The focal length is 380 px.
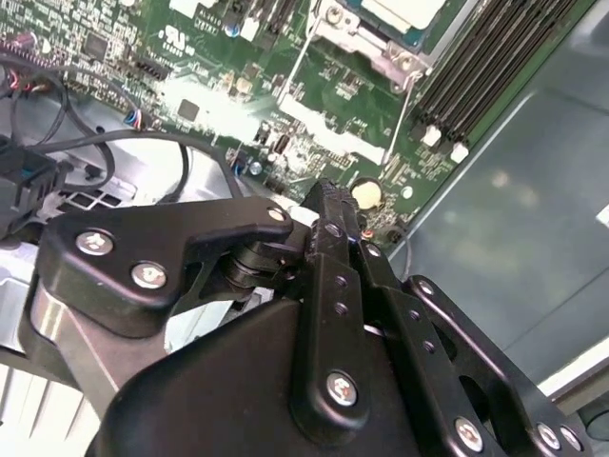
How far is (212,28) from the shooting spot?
0.202 meters

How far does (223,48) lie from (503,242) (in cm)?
17.8

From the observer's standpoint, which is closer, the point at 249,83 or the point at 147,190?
the point at 249,83

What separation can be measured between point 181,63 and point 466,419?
21.6cm

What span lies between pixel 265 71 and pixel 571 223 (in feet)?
0.552

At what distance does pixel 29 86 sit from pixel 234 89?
0.385ft

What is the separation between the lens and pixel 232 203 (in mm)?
107

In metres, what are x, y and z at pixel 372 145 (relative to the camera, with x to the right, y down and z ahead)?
(0.043, -0.051, 0.234)

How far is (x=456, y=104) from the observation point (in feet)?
0.714

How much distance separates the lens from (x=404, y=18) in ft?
0.627

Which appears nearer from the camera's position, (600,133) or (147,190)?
(600,133)

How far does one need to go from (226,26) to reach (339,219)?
0.122 metres

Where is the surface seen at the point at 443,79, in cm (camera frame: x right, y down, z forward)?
(7.9, -8.3, 21.1)

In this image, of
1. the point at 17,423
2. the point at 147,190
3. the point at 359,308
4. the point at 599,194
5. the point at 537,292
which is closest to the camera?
the point at 359,308

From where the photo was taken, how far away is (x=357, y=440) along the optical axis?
0.062 metres

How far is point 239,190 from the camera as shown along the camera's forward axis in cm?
21.4

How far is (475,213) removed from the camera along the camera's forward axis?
0.208 metres

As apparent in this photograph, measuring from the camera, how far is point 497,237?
7.29 inches

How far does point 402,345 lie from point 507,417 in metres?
0.031

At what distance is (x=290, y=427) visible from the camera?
0.194 ft

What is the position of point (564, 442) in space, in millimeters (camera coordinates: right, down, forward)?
(57, 47, 81)

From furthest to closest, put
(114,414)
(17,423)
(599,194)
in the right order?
(17,423) → (599,194) → (114,414)

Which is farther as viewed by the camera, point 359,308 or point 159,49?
point 159,49
